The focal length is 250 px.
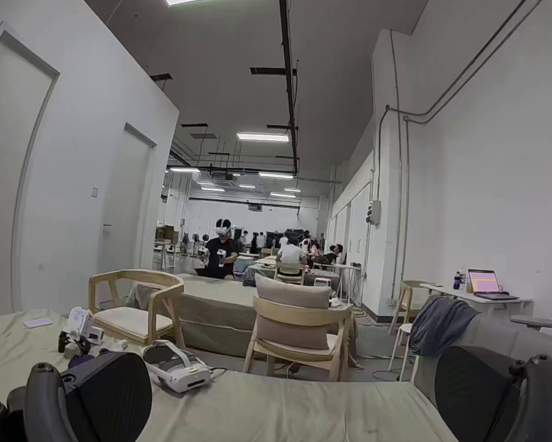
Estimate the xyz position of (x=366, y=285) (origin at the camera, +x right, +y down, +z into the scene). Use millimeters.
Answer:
(1527, 1101, 4010)

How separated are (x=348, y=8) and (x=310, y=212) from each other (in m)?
5.919

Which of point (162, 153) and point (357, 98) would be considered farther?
point (357, 98)

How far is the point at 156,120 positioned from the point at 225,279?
2529mm

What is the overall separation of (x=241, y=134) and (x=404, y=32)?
4273 mm

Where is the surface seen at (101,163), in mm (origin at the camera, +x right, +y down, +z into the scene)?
(-1976, -657, 2389)

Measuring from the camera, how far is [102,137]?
2.313m

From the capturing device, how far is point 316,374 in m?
1.750

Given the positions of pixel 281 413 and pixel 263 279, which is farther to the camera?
pixel 263 279

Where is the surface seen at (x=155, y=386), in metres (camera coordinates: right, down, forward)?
(-0.415, 0.547, 0.666)

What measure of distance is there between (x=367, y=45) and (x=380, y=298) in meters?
4.967

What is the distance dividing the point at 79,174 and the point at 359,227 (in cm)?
486.8

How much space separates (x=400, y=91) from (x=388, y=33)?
150.5 centimetres

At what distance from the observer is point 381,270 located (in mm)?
3395

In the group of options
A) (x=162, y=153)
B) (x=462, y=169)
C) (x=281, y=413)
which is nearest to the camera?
(x=281, y=413)

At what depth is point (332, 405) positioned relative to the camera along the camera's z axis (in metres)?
0.689

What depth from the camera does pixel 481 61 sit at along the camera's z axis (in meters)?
1.808

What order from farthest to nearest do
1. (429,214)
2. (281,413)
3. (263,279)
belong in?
(429,214), (263,279), (281,413)

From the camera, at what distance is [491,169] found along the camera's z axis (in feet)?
6.043

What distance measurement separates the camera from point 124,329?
45.10 inches

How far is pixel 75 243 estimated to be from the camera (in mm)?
2096

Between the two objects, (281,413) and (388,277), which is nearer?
(281,413)

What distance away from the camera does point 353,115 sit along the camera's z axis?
711.8 cm
